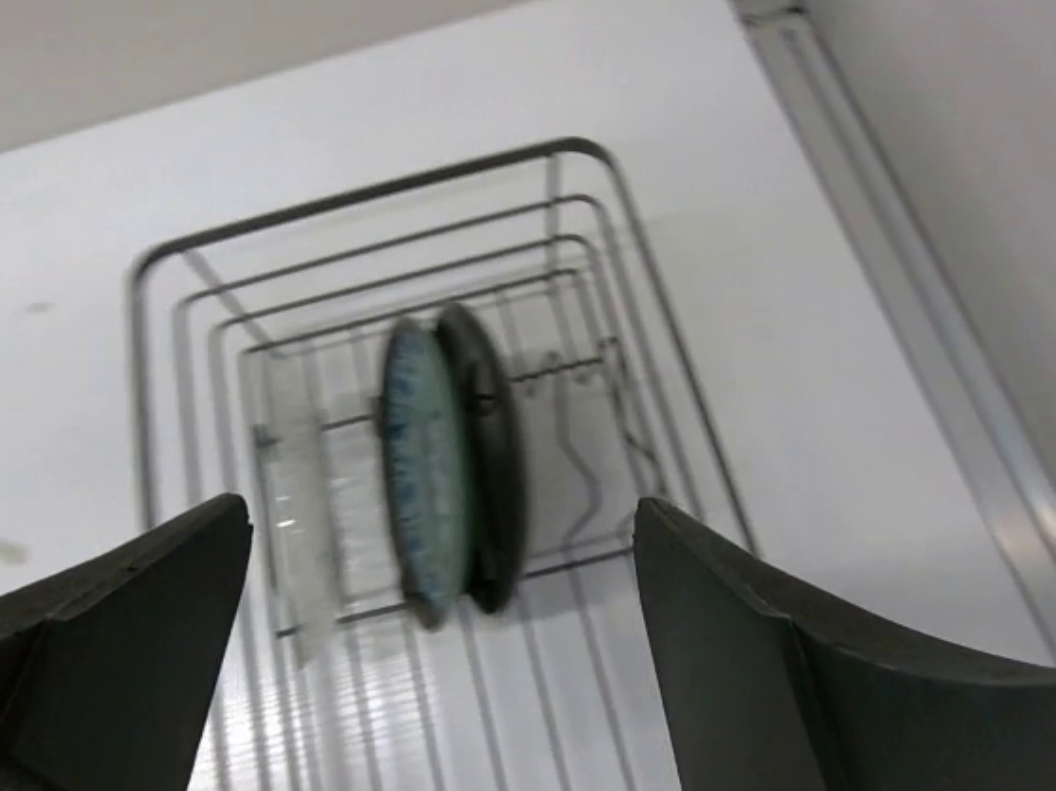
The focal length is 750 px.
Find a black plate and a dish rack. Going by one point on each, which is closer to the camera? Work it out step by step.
Black plate: at (481, 381), depth ≈ 29.7 cm
Dish rack: at (485, 744), depth ≈ 38.1 cm
Compare the depths: 29.7 < 38.1
Closer: black plate
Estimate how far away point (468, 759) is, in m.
0.380
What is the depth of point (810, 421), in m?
0.416
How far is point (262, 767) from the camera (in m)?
0.392
